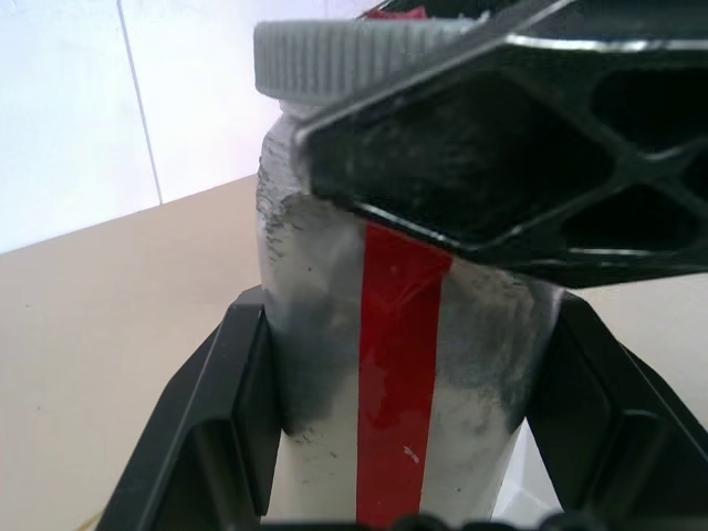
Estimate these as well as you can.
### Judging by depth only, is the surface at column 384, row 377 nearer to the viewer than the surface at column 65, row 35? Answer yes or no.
Yes

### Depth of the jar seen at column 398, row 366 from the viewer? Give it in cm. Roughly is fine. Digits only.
6

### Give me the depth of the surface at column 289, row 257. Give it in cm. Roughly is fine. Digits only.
6

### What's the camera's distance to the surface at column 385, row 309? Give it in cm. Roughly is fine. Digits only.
6

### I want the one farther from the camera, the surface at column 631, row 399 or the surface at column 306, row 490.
surface at column 306, row 490

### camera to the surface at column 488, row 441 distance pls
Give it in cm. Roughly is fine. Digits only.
7

